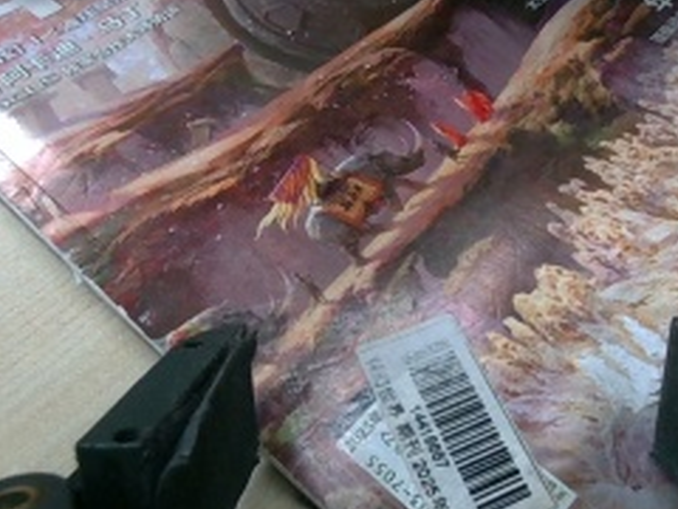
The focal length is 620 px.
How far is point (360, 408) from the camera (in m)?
0.11
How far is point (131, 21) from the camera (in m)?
0.17
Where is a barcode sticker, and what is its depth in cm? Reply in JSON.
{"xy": [461, 451], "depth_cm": 10.2}
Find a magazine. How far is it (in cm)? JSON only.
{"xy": [444, 176], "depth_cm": 13.4}
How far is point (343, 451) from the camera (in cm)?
10.2
